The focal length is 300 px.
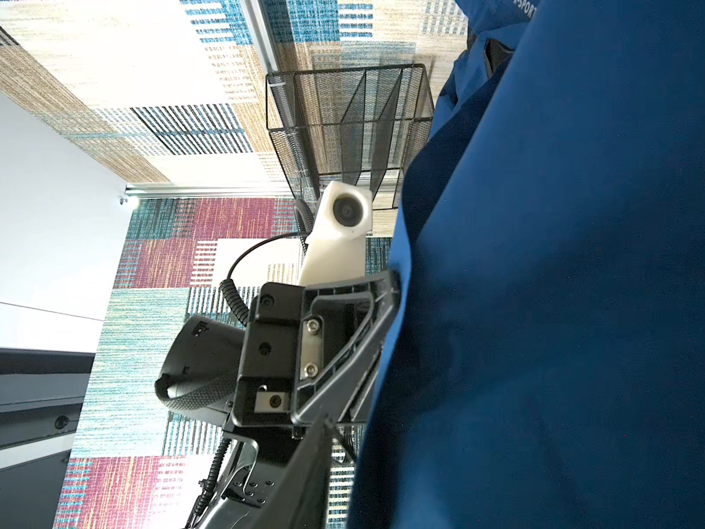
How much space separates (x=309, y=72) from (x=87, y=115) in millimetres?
528

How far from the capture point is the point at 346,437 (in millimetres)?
155

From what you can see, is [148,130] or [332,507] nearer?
[332,507]

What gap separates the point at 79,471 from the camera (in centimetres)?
76.8

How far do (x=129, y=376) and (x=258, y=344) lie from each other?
0.88 metres

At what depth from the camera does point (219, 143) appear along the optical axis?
0.79 metres

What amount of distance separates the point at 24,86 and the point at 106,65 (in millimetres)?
192

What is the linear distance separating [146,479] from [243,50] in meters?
0.92

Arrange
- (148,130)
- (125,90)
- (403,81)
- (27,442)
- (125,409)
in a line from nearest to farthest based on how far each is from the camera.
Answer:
1. (403,81)
2. (125,90)
3. (148,130)
4. (125,409)
5. (27,442)

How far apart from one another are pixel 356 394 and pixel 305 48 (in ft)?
2.06

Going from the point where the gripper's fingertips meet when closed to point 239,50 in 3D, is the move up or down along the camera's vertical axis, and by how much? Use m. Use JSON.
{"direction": "up", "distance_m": 0.425}

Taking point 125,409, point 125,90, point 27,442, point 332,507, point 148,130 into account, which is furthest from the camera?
point 27,442

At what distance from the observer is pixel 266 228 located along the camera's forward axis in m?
0.94

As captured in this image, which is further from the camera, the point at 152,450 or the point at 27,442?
the point at 27,442

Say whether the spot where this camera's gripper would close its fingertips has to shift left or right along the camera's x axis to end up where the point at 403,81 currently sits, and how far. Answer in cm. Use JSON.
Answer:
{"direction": "right", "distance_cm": 10.1}

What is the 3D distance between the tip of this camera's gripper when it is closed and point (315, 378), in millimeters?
50

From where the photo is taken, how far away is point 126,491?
0.75 m

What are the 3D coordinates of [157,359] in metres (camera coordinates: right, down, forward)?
(-0.516, 0.237, 0.837)

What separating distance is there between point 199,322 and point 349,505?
0.20m

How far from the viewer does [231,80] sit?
63.0cm

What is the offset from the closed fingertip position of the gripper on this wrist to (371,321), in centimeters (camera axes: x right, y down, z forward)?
(0.2, -2.9, 2.1)

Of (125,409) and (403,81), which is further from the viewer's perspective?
(125,409)

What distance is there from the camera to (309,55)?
1.921ft

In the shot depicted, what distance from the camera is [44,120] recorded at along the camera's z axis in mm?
719

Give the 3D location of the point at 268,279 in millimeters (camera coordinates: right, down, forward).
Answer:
(-243, 41, 895)

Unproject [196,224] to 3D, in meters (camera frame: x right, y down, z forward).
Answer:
(-0.477, -0.117, 0.955)

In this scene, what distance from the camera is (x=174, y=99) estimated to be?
0.67 m
